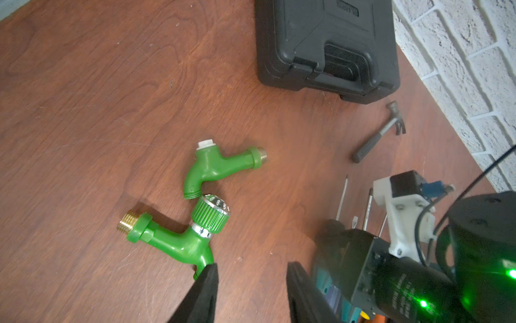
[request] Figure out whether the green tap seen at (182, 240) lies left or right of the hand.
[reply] My answer: left.
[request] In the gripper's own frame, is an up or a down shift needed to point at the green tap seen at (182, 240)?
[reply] Move the gripper down.
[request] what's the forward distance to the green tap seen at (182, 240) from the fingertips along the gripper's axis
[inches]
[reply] I'd say 2.7 inches.
